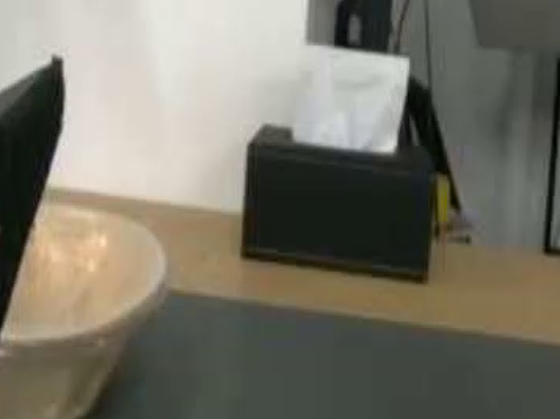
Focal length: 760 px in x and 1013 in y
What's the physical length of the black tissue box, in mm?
194
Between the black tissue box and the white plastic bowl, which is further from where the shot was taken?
black tissue box
